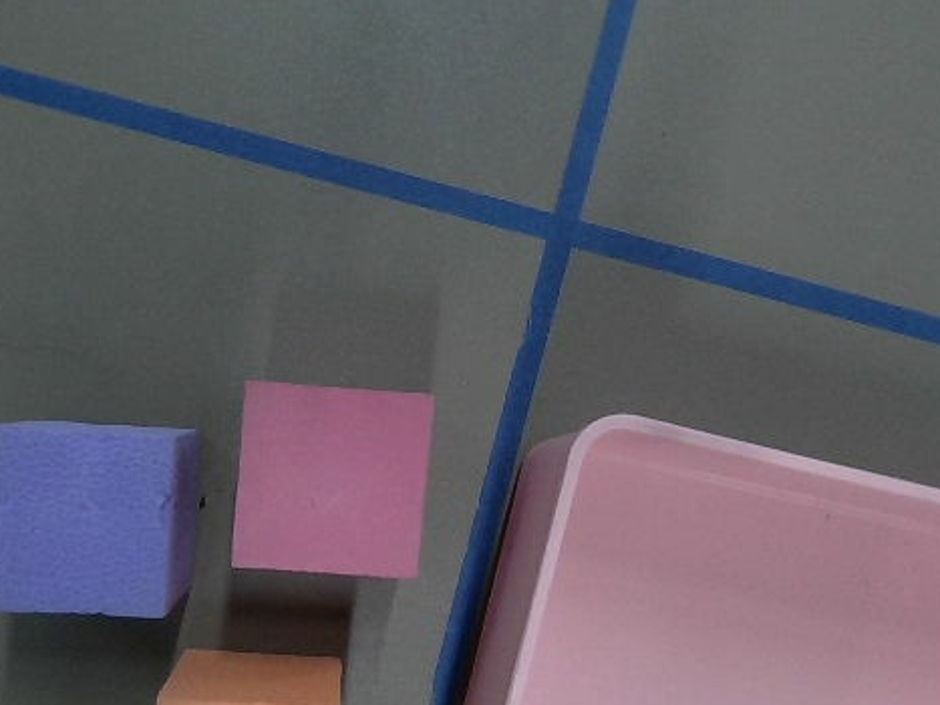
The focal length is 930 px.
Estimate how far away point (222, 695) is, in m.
0.307
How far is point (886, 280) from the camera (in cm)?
36.3
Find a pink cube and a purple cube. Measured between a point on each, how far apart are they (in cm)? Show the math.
Pink cube: pixel (333, 480), depth ≈ 29.5 cm
Purple cube: pixel (87, 502), depth ≈ 29.1 cm
Difference in the image plane ≈ 7.7 cm
Depth difference = 29.5 - 29.1 = 0.4 cm
Distance = sqrt(difference in the image plane^2 + depth difference^2) = sqrt(7.7^2 + 0.4^2) = 7.7 cm
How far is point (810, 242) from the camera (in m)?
0.360
